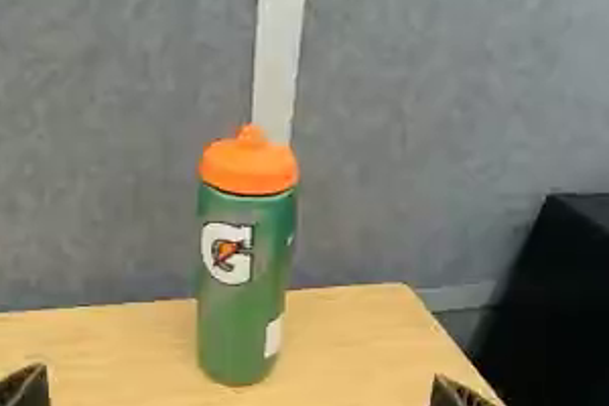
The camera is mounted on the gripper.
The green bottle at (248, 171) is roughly 69 mm across.
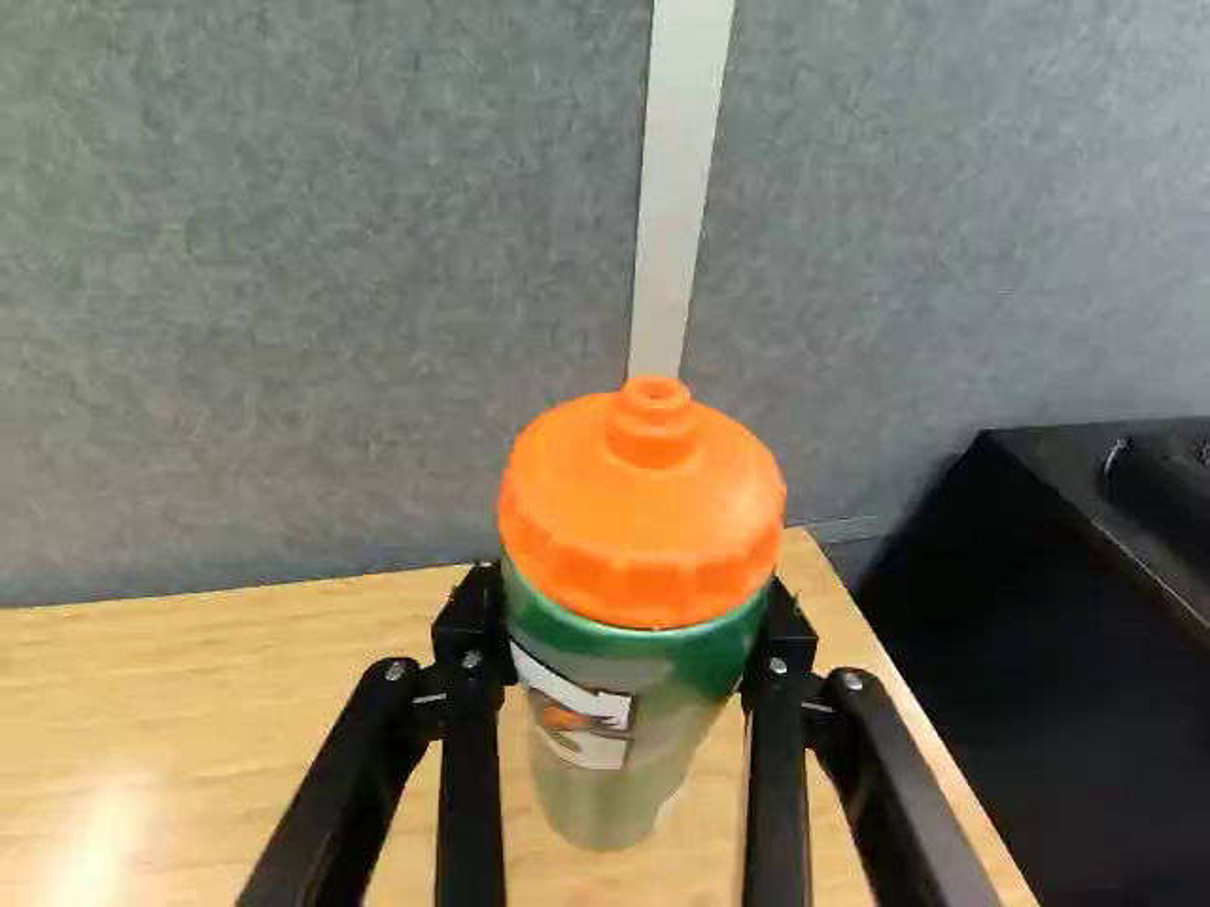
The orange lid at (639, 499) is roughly 60 mm across.
